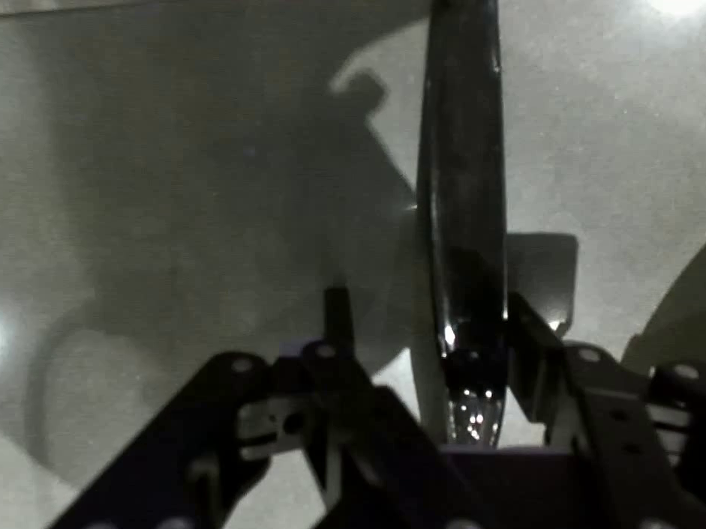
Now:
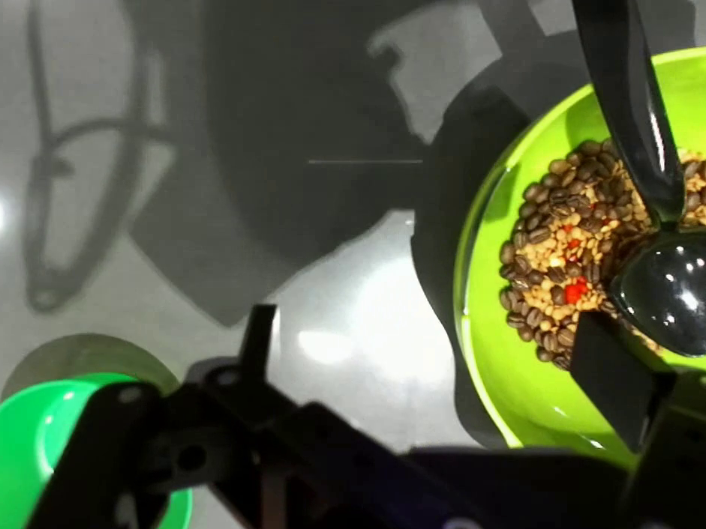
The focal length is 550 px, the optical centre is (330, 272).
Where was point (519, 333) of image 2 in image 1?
out of view
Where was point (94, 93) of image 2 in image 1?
[51, 459]
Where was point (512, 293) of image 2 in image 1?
out of view
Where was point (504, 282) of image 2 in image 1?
out of view
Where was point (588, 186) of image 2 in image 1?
out of view
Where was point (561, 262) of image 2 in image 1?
out of view
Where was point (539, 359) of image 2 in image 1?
out of view
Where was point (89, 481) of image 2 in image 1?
on the gripper
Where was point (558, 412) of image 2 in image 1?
out of view
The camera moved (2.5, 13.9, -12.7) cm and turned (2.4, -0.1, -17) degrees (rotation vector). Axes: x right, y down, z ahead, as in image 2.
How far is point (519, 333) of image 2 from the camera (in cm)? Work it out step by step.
Match in image 1: out of view, so can't triangulate
Estimated depth: about 29.7 cm
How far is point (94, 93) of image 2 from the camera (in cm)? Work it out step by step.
Match in image 1: (51, 459)
Lens distortion: small
Corrected for the turn = (51, 459) rotated by (-2.4, 0.1, 17) degrees = (3, 393)
Parallax in y = 393 - 93 = 300 px
Pixels from centre = 393 - 272 = 121 px
Depth = (focal length * move down - pixels from centre * move ahead) / parallax = (550 * 13.9 - 121 * (-12.7)) / 300 = (7645 - (-1536.7)) / 300 = 9181.7 / 300 = 30.6 cm
